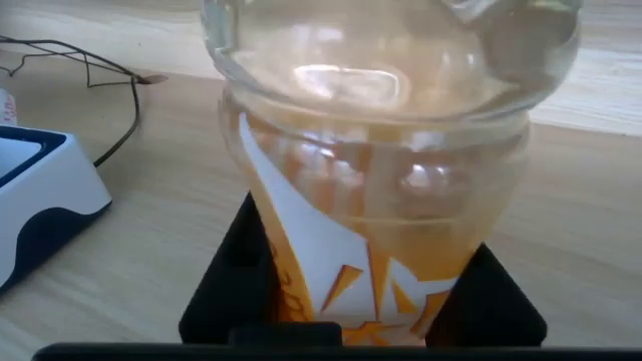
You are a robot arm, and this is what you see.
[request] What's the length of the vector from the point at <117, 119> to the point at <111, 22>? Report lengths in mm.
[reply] approx. 246 millimeters
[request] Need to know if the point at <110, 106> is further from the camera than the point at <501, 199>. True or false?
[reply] true
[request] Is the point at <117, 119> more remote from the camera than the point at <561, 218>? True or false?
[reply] true
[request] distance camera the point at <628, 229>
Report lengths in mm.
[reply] approx. 254 millimeters
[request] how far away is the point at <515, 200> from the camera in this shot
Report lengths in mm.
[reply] approx. 286 millimeters
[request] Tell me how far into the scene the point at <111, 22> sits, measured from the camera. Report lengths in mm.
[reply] approx. 554 millimeters
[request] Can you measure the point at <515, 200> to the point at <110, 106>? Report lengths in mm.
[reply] approx. 518 millimeters
